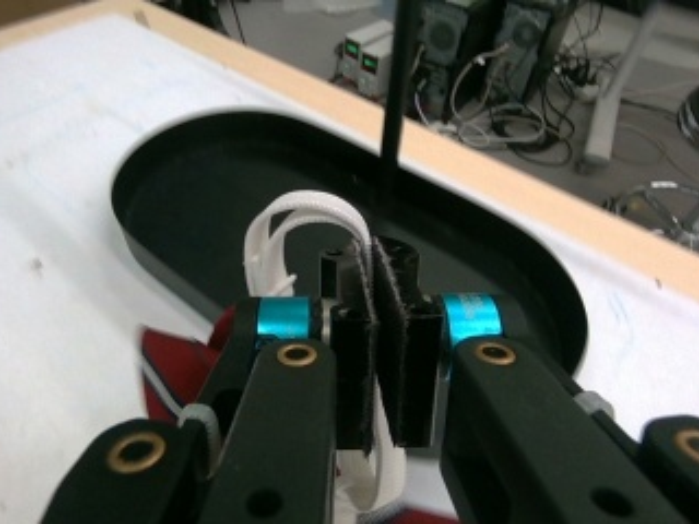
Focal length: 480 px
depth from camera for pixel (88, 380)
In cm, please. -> 23.0 cm.
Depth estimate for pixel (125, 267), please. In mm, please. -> 279 mm.
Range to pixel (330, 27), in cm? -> 201.8 cm.
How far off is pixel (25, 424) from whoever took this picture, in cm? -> 21.3 cm.
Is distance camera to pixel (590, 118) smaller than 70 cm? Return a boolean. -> False
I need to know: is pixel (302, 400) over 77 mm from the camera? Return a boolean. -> False
